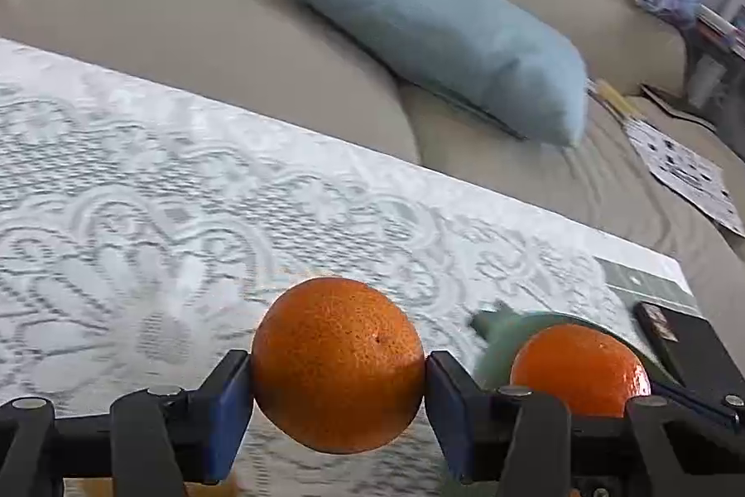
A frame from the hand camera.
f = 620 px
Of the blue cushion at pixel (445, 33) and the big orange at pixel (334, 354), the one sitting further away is the blue cushion.
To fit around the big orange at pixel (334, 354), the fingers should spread 1.6 inches.
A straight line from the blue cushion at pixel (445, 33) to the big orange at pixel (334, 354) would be 27.4 inches long.
